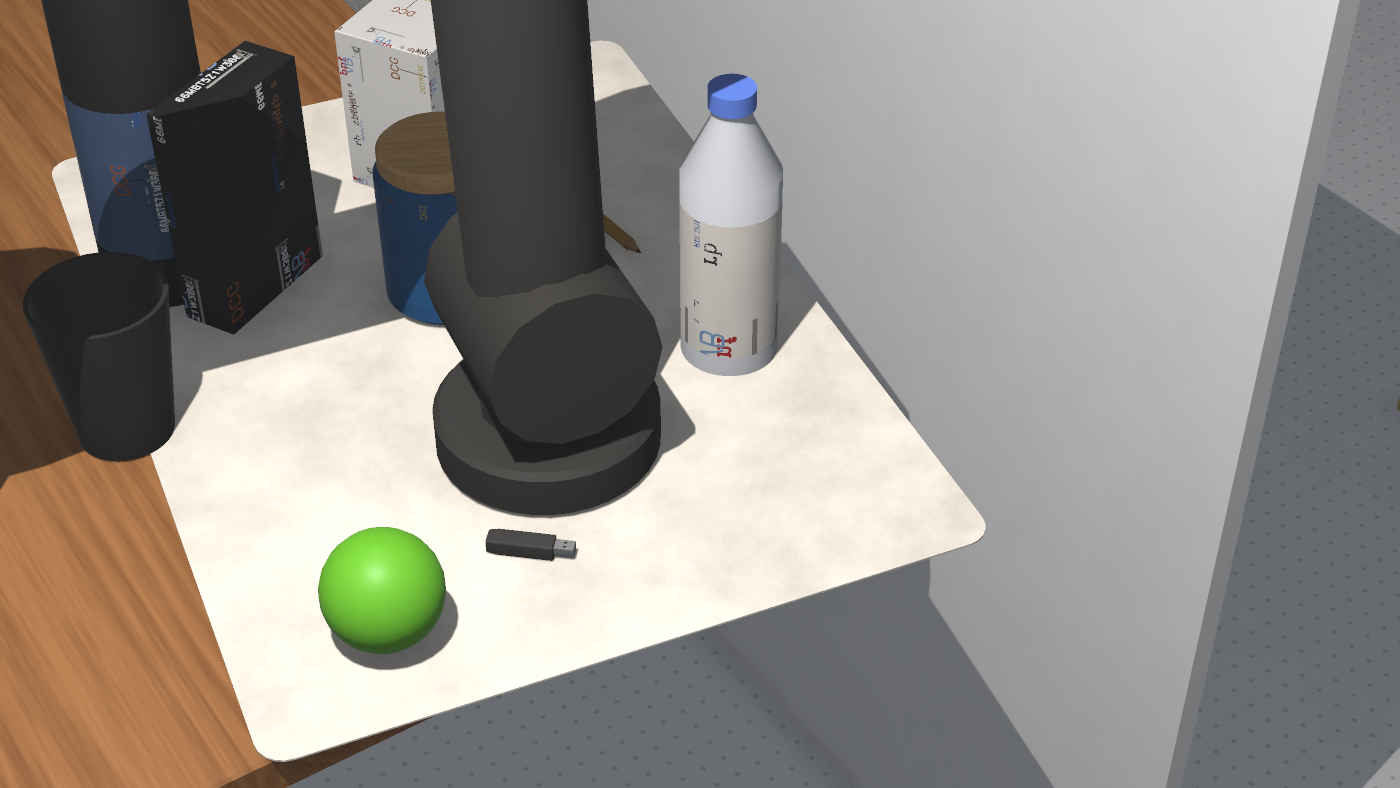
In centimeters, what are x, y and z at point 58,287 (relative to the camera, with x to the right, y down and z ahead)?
(-39.2, -6.5, 131.1)

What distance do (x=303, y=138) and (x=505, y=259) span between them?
286 mm

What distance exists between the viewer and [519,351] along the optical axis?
1.212 m

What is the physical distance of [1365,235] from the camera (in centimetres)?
309.4

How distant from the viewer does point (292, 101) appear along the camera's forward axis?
140.2cm

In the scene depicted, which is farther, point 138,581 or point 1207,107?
point 1207,107

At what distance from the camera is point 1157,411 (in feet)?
5.315

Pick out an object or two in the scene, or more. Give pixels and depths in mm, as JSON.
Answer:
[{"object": "bottle", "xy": [730, 236], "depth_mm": 1322}, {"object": "box", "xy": [237, 185], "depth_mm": 1377}]

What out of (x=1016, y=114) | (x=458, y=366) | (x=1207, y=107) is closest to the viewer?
(x=458, y=366)

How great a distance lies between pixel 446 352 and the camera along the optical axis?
1.414 m

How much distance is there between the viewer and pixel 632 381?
4.146ft

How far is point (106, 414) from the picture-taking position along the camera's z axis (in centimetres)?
130.1

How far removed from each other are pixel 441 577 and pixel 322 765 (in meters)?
0.121

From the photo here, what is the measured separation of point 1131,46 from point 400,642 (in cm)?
67.5

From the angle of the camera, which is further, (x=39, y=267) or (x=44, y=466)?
(x=39, y=267)

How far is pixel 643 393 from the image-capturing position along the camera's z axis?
4.177 feet

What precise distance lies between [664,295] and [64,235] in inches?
16.93

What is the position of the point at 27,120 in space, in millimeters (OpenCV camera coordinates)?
(-509, -207, 1626)
